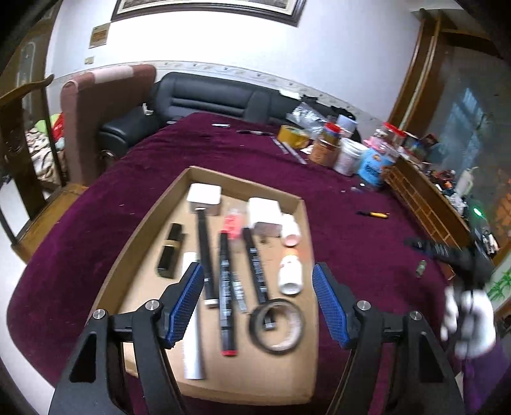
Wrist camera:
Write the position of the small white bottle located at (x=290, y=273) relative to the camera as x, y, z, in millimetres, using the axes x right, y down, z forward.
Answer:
[39, 66, 219]
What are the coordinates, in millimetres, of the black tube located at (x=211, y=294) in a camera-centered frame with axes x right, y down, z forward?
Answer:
[-45, 80, 185]
